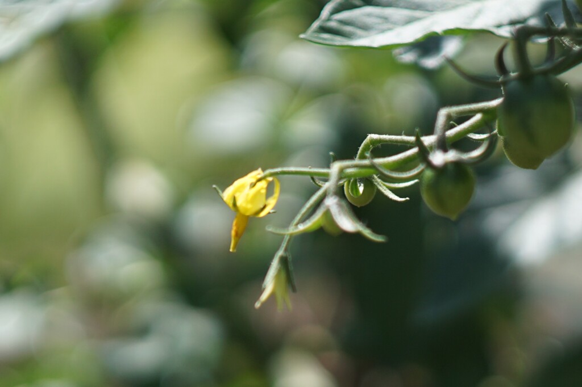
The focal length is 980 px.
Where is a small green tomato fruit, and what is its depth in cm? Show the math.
Position in the image: (535, 120)
Endpoints: (522, 167), (547, 74)
Apparent size = sqrt((547 - 522)^2 + (167 - 74)^2) = 96 px
Real size ≈ 1.6 cm
Distance from the camera = focal length * real size / apparent size = 980 * 1.6 / 96 = 16.3 cm
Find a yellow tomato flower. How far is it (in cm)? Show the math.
Position in the image: (249, 201)
Endpoints: (231, 250), (262, 169)
Apparent size = sqrt((262 - 231)^2 + (250 - 169)^2) = 87 px
Real size ≈ 1.7 cm
Distance from the camera = focal length * real size / apparent size = 980 * 1.7 / 87 = 19.1 cm
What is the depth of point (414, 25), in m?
0.21
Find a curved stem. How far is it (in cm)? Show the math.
Position in the image: (402, 158)
Endpoints: (262, 176), (502, 100)
Apparent size = sqrt((502 - 262)^2 + (176 - 100)^2) = 252 px
Real size ≈ 4.5 cm
Distance from the camera = focal length * real size / apparent size = 980 * 4.5 / 252 = 17.5 cm
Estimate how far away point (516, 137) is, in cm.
16.6
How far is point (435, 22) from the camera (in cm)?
21.7
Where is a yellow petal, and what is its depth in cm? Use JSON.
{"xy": [237, 230], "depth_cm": 19.5}
